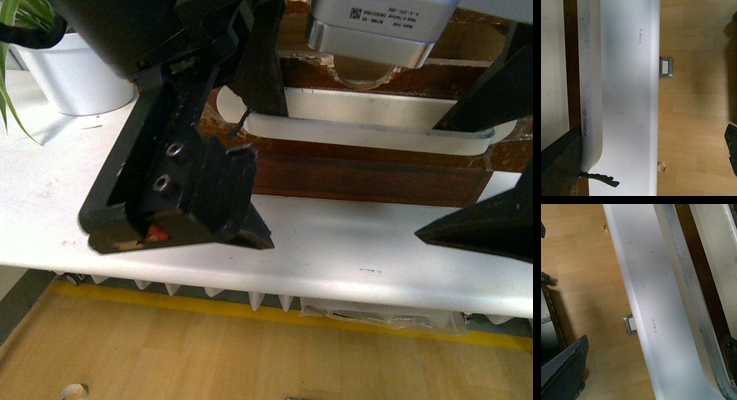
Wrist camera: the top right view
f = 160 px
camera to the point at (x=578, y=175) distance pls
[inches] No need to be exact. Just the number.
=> 3
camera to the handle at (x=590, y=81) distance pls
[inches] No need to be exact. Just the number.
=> 3
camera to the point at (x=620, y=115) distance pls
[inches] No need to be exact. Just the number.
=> 10
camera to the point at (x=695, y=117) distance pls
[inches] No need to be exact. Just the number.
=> 37
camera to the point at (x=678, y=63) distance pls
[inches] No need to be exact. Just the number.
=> 37
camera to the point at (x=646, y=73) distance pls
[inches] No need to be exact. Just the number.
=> 10
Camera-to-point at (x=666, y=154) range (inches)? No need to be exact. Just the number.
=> 39
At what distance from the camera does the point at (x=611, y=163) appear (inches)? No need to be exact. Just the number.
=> 11
